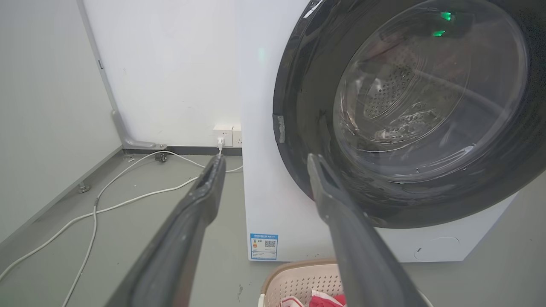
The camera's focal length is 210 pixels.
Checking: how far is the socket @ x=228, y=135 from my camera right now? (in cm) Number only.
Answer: 108.1
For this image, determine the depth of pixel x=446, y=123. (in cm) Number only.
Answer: 39.2
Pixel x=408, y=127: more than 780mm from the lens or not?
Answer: No.
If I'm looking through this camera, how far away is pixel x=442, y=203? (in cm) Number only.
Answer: 39.0
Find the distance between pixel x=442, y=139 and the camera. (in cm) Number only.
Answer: 39.9
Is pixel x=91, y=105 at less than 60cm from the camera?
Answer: No.
